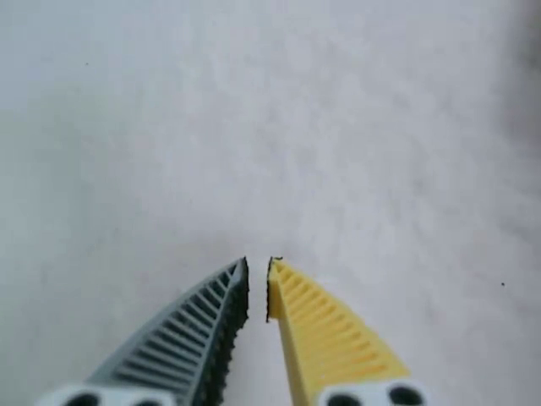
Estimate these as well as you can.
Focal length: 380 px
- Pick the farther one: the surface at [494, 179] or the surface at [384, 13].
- The surface at [384, 13].
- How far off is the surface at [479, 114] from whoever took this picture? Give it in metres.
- 0.190 m.
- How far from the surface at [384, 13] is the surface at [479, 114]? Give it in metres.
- 0.077 m.
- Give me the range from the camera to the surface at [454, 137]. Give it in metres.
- 0.187 m.
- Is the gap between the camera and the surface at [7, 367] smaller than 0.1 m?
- Nope.
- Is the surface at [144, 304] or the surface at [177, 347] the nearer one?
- The surface at [177, 347].
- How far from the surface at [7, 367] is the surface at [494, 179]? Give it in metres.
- 0.237 m.
